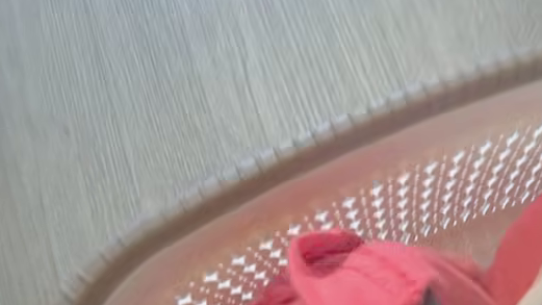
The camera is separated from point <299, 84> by 36.3 centimeters.
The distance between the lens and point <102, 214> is 36.2 centimeters.
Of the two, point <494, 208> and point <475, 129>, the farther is point <494, 208>.
